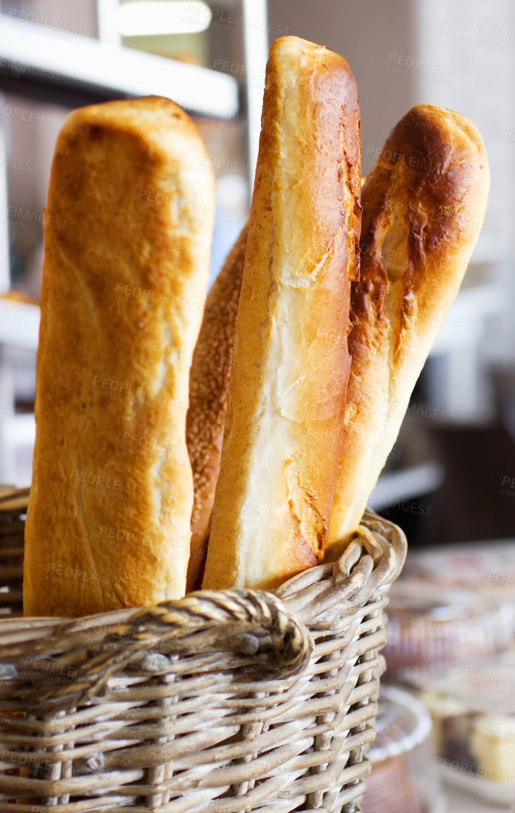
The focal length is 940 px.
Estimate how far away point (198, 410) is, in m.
0.632
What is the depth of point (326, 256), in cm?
58.8
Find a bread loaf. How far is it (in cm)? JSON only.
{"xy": [292, 325], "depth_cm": 58.9}
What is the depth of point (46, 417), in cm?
58.5
